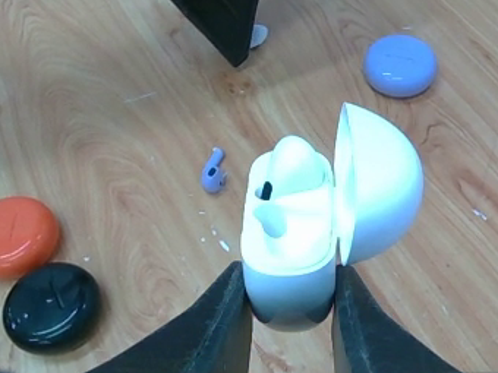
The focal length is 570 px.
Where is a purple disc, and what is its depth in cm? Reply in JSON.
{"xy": [399, 60], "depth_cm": 38.1}
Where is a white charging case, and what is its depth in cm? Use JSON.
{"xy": [327, 215], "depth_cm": 12.4}
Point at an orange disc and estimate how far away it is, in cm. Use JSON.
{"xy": [10, 237], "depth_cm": 30.8}
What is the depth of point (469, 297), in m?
0.313
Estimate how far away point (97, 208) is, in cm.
34.2
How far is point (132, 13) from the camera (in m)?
0.435
